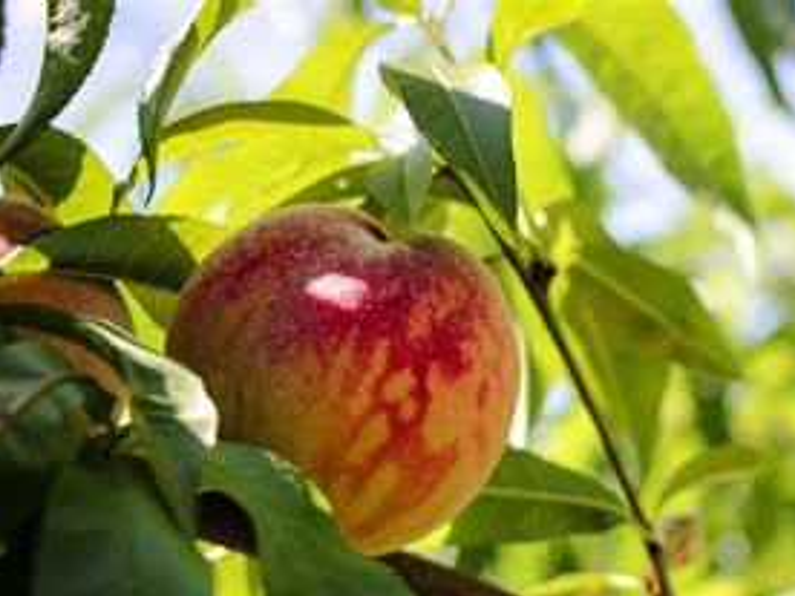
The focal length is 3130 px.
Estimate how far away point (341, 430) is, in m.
0.61
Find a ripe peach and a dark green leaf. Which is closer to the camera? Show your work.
Ripe peach: at (355, 364), depth: about 60.6 cm
Dark green leaf: at (537, 505), depth: about 71.5 cm
Depths: 60.6 < 71.5
Answer: ripe peach
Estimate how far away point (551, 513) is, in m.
0.72
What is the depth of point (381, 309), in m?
0.61
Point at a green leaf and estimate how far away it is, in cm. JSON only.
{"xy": [257, 156], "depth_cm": 66.6}
